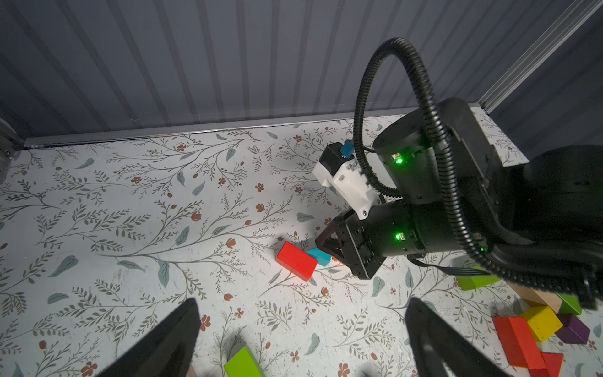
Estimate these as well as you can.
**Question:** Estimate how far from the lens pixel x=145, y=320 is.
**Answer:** 277 millimetres

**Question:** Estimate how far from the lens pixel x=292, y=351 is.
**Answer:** 286 millimetres

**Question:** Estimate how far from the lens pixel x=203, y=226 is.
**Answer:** 349 millimetres

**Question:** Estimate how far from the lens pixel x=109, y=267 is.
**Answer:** 300 millimetres

